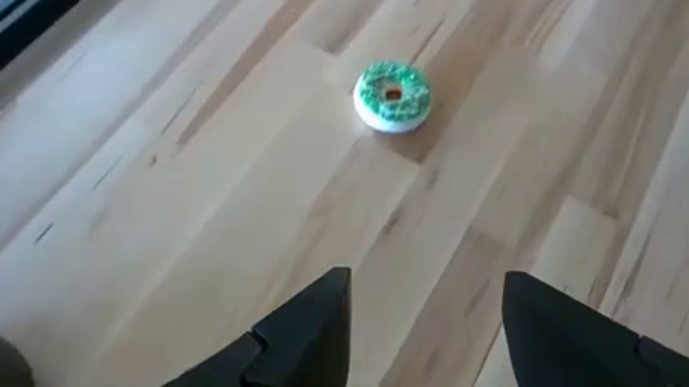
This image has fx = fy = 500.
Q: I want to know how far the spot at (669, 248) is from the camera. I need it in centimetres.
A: Roughly 29.2 centimetres.
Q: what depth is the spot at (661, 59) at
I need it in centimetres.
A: Roughly 35.2 centimetres.
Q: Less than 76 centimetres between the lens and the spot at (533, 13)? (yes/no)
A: yes
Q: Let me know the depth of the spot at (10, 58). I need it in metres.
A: I'd say 0.362 metres.
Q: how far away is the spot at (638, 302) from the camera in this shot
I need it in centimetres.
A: Looks like 27.8 centimetres.
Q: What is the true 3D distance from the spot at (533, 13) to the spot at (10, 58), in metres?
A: Close to 0.372 metres.
